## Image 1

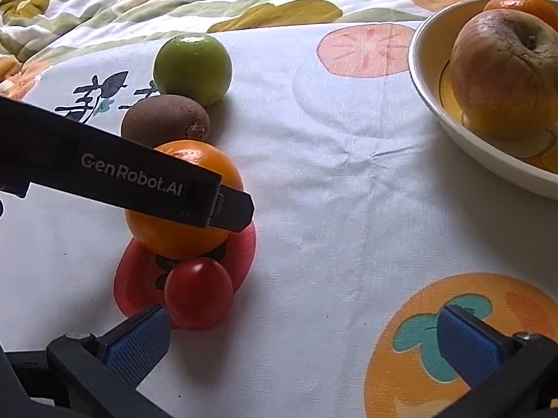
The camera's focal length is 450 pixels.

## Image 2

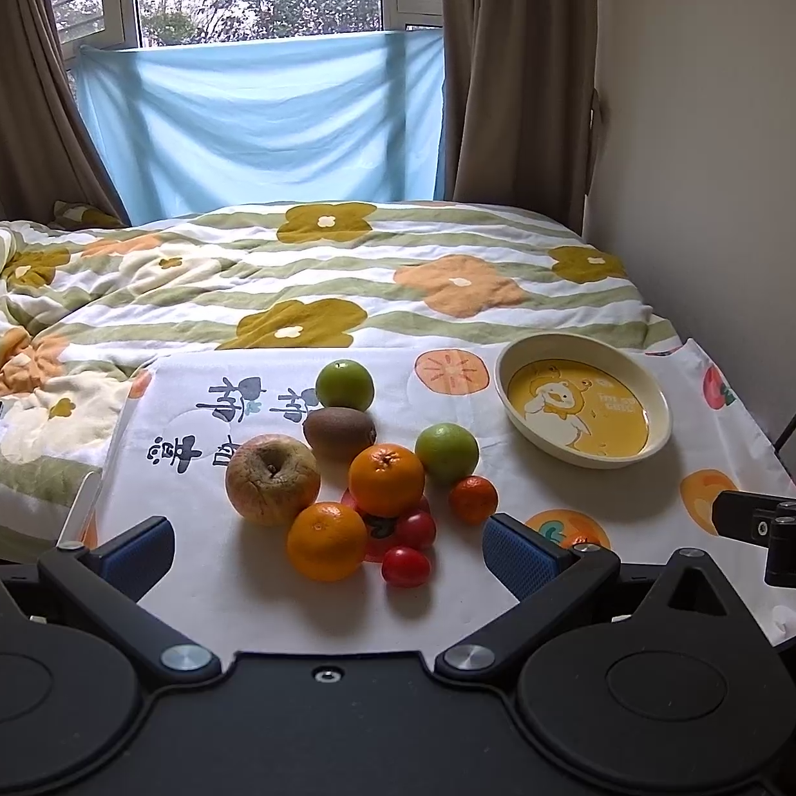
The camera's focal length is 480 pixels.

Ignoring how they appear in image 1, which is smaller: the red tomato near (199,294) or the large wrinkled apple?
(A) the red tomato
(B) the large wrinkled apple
A
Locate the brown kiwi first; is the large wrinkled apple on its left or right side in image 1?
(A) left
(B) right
B
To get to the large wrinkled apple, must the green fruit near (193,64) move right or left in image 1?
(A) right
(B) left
A
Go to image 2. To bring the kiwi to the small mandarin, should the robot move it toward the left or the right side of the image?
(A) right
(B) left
A
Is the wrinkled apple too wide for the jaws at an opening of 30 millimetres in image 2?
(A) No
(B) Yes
B
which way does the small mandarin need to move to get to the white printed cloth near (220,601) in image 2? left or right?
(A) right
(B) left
B
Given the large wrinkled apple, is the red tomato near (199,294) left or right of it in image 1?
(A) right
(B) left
B
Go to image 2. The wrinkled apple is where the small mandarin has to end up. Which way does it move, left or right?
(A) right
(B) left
B
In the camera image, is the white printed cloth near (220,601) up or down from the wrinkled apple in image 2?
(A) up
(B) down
B
